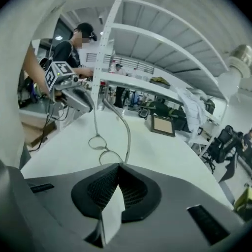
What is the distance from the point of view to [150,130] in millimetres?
402

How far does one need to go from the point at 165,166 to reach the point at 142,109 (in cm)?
81.8

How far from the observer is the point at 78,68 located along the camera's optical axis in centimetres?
45.1

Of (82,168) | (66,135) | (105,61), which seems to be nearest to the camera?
(82,168)

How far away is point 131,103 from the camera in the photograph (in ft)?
12.746

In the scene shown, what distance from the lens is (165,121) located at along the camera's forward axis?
0.428m

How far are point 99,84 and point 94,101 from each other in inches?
5.14

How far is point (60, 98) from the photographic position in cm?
17.3

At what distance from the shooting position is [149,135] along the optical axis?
1.166 feet

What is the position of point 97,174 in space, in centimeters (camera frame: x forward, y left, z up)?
(6.9, 3.0, -5.3)

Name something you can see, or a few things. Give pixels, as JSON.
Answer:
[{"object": "glasses", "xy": [102, 147]}]

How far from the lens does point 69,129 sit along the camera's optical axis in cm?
23.8

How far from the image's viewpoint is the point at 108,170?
0.273 ft

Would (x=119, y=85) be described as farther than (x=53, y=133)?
No

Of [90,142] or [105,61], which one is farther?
[105,61]

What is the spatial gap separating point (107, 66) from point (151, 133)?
5.681 metres

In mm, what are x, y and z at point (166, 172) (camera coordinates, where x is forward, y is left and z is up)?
(182, -120, -133)

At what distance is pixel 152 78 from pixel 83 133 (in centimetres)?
97.7
